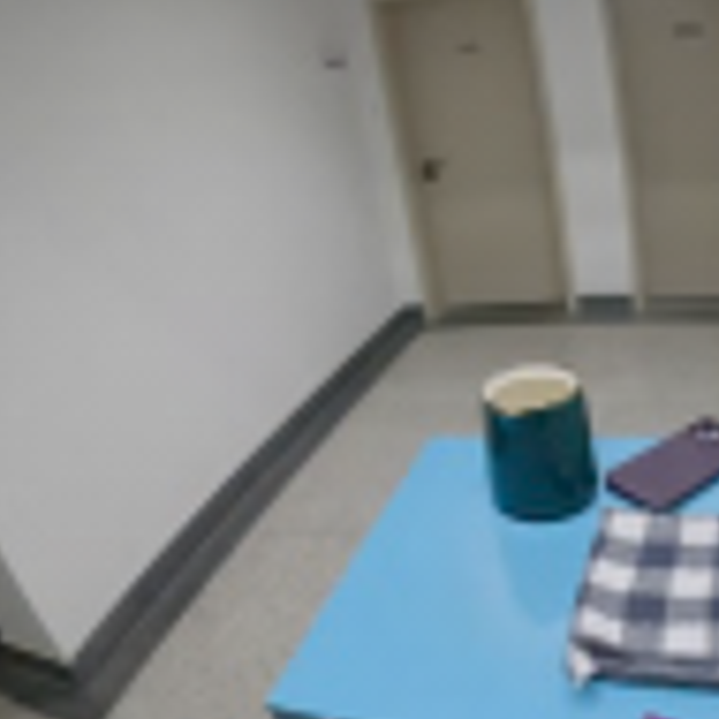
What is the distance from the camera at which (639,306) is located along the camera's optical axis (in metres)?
3.60

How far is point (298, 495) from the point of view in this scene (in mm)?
2644

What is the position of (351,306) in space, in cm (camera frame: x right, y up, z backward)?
(-4.8, 30.2, -372.5)

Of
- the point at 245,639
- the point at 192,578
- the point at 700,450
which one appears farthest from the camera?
the point at 192,578

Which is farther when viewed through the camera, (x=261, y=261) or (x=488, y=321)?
(x=488, y=321)

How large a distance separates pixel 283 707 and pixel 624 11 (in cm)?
392.8

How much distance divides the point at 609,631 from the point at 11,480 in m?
1.77

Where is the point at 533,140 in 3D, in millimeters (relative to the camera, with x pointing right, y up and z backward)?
(993, 1362, -3776)

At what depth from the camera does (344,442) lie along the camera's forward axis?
2.99 m

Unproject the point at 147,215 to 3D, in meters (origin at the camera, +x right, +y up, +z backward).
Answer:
(-0.782, 0.543, -2.308)

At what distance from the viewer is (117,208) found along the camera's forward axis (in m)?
2.17

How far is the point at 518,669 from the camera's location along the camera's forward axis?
16.77 inches

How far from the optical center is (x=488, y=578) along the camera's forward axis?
0.53m

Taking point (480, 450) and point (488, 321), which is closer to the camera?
point (480, 450)

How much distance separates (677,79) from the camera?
10.668 feet

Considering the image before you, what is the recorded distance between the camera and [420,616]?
50.4cm

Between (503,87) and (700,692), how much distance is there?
391.7 centimetres

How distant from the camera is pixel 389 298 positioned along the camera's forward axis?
4183 mm

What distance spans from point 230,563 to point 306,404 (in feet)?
3.46

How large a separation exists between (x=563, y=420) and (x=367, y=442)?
2.39 metres

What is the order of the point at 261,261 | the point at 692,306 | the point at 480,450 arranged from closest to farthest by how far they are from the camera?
1. the point at 480,450
2. the point at 261,261
3. the point at 692,306

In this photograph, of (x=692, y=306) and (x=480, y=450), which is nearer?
(x=480, y=450)

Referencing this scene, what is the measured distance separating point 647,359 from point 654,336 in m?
0.30
